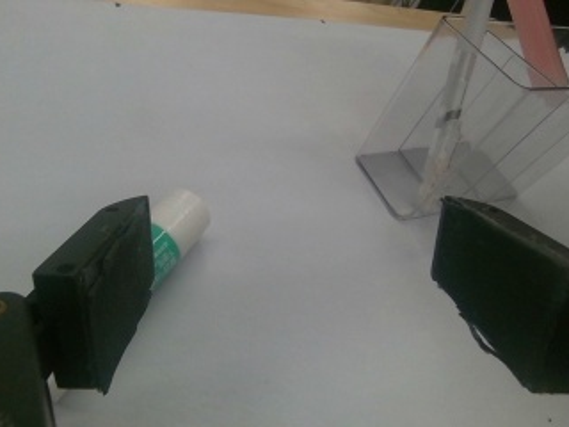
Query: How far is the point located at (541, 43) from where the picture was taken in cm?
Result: approx. 22.3 cm
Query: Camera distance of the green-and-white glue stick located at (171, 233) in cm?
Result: approx. 16.5 cm
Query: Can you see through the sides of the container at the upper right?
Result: Yes, they're see-through.
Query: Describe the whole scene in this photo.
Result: Two dark gripper fingers reach over a pale, flat surface. A white cylinder with a green band lies partly behind the left finger, and a clear plastic holder with a thin pale stick and a pinkish-red item stands at the upper right.
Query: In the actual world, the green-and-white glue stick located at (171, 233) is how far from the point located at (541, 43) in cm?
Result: approx. 22.3 cm
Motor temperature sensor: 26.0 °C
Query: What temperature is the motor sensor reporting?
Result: 26.0 °C
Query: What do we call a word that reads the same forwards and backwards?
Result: It is called a palindrome.
